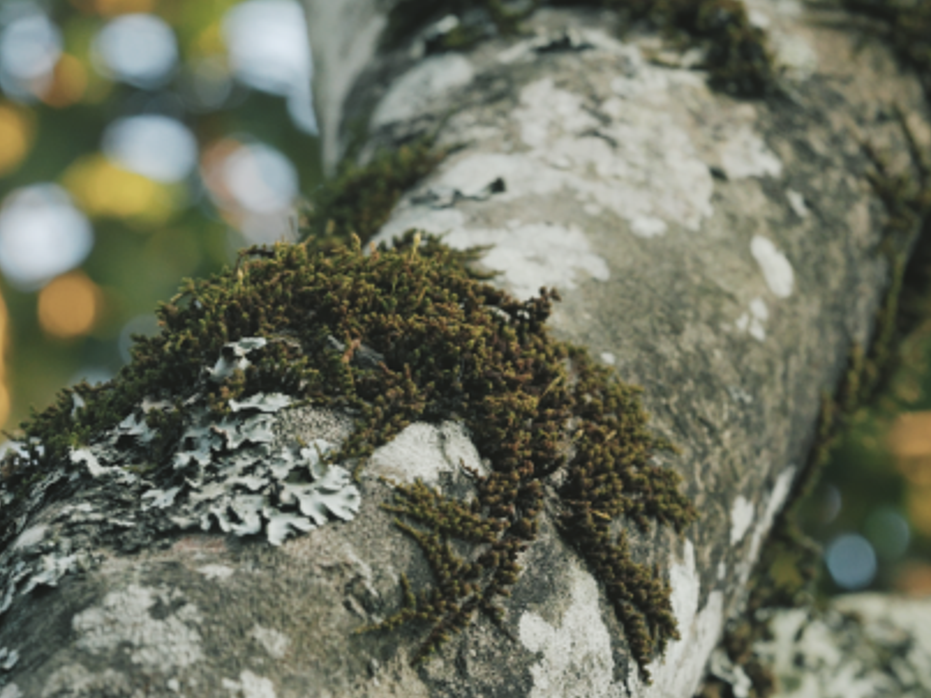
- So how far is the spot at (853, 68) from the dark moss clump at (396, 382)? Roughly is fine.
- about 17 centimetres
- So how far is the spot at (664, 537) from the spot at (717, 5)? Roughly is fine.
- about 15 centimetres
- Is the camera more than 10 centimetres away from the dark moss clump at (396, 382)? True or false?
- true
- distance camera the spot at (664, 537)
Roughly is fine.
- about 25 centimetres
